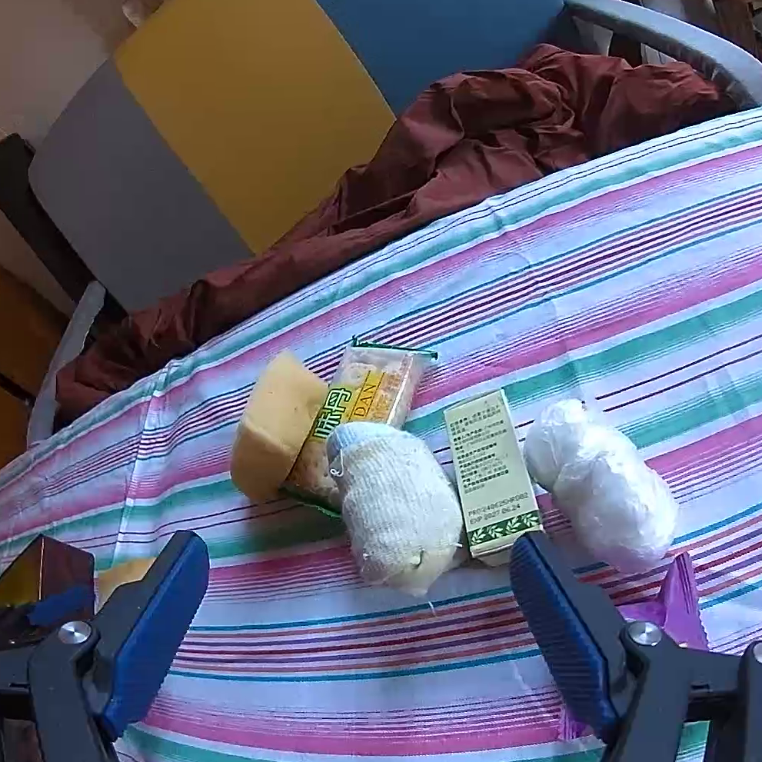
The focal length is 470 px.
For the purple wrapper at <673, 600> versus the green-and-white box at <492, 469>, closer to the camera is the purple wrapper.
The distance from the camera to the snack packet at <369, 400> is 0.267 m.
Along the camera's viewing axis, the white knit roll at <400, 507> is 0.186 m out.
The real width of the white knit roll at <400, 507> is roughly 0.049 m.
